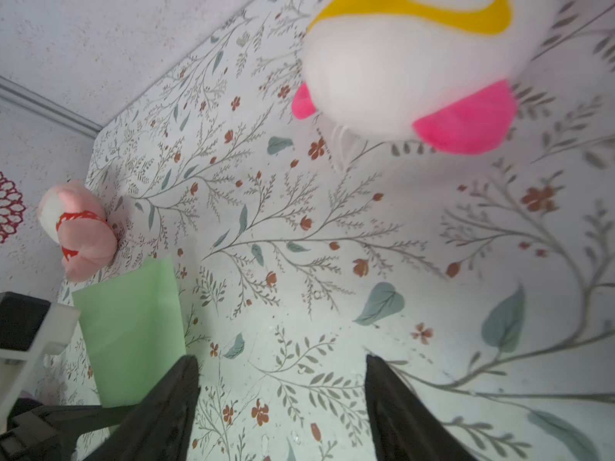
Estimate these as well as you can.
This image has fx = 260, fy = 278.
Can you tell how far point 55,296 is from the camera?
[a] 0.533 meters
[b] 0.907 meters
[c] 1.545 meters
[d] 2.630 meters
a
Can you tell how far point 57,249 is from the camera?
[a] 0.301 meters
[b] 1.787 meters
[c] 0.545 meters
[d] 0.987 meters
c
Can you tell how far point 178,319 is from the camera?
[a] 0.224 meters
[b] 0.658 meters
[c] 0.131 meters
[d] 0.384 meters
a
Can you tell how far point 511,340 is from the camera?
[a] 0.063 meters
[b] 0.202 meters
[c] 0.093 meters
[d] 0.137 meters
d
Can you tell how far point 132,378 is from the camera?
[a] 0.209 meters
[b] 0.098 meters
a
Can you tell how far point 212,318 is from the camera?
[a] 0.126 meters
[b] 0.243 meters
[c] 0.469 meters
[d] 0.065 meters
b
